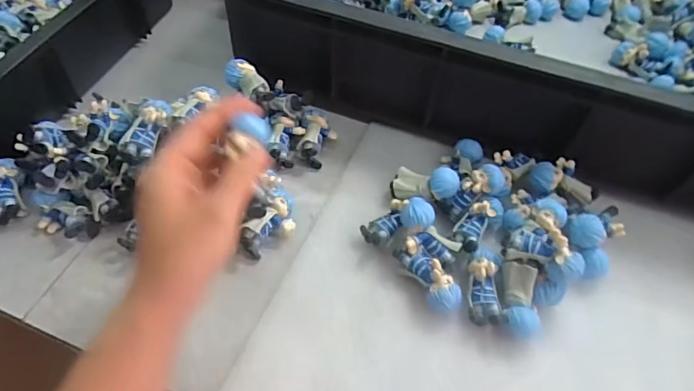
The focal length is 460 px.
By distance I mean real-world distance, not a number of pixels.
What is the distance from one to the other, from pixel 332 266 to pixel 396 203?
77mm

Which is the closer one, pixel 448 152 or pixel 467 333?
pixel 467 333

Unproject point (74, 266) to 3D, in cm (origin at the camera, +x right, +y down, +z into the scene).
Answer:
(-22.8, 5.9, 38.7)

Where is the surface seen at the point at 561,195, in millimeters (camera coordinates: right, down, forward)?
(193, 0, 415)

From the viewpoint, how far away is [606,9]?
25.15 inches

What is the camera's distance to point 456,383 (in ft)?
1.13

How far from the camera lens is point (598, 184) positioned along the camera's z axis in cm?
43.6

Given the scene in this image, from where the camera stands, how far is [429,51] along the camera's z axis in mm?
411

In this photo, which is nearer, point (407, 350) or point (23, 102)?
point (407, 350)

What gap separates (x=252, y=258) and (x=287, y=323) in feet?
0.22

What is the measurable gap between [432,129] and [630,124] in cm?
17.5

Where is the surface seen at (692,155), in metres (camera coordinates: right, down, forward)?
(0.300, -0.035, 0.399)

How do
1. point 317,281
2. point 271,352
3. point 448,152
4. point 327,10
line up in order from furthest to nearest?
point 448,152 > point 327,10 > point 317,281 > point 271,352

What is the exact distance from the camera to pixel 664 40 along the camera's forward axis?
55.5 cm

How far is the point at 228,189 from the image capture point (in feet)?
0.84

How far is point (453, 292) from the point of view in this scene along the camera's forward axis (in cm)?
36.0

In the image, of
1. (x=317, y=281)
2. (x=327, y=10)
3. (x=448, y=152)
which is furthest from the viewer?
(x=448, y=152)

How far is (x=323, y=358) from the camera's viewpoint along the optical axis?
349 mm

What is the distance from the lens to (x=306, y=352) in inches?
13.77

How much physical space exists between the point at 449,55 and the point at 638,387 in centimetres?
30.4

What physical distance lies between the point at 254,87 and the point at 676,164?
381mm

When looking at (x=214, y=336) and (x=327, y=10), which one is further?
(x=327, y=10)

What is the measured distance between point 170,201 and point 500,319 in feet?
0.83
